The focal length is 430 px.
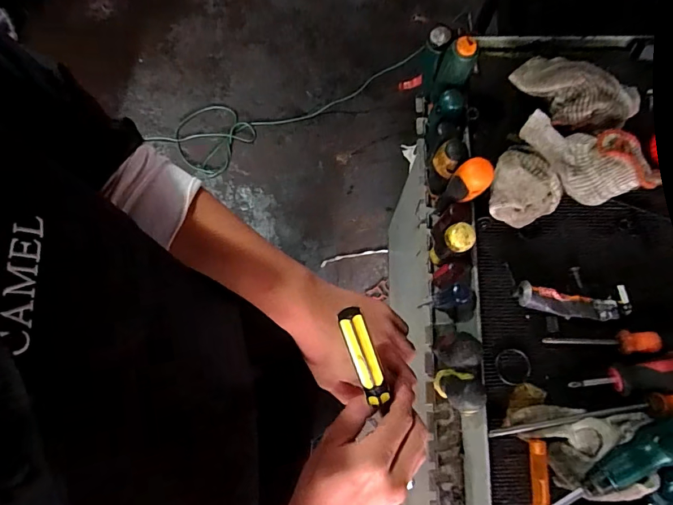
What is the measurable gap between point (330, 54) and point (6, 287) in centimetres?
158.2

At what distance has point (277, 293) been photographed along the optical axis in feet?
1.21

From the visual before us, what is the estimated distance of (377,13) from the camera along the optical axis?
158.3 cm

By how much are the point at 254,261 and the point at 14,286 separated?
0.20m

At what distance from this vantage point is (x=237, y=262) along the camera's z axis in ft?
1.21

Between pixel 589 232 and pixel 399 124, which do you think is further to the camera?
pixel 399 124

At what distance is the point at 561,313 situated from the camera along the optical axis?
40.5 cm

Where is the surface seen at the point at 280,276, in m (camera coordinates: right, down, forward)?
(-0.049, 0.021, 0.368)

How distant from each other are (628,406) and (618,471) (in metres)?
0.06

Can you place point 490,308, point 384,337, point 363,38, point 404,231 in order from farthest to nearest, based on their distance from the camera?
point 363,38 > point 404,231 > point 490,308 > point 384,337

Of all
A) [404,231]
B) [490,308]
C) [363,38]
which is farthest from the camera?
[363,38]

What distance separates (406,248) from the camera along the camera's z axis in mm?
1408

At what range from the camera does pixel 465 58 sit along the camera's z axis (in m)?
0.40

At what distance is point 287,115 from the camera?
5.075 feet

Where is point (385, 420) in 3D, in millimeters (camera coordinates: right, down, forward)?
(39, 132, 335)

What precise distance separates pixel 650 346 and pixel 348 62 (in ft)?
4.64

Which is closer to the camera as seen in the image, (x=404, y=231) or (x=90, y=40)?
(x=404, y=231)

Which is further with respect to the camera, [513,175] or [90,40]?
[90,40]

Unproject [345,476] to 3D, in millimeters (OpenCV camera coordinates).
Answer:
(7, 165, 313)

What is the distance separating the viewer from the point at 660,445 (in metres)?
0.35

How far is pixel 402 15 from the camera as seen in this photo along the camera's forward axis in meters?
1.55

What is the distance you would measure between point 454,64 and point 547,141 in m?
0.12

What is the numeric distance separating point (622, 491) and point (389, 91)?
1396 mm
